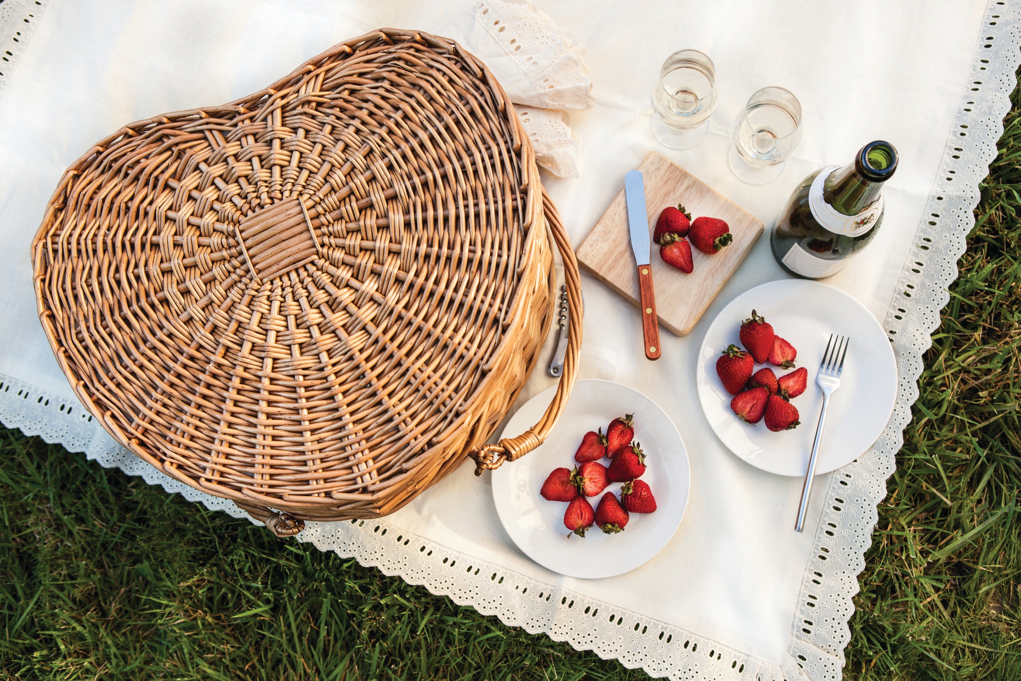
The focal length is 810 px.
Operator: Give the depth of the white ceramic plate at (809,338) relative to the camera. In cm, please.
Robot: 83.4 cm
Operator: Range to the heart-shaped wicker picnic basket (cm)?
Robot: 68.1 cm
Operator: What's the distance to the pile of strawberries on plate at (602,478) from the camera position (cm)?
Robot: 82.2 cm
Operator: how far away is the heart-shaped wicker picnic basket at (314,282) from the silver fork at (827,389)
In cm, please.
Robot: 50.9 cm
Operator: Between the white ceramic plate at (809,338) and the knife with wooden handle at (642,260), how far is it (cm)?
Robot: 18.8 cm
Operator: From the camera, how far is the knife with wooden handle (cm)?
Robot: 83.6 cm
